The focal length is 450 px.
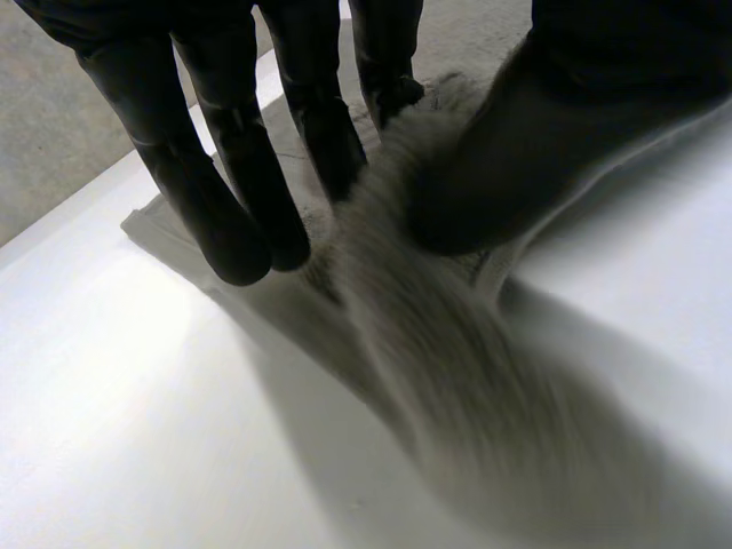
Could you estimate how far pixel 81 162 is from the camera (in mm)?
615

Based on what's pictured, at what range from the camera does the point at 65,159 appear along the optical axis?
0.604m

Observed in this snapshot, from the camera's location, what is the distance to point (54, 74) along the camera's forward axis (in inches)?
22.25

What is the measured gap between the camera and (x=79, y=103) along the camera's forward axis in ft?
1.931

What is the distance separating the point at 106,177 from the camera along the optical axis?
60.0 centimetres

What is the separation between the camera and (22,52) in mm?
543
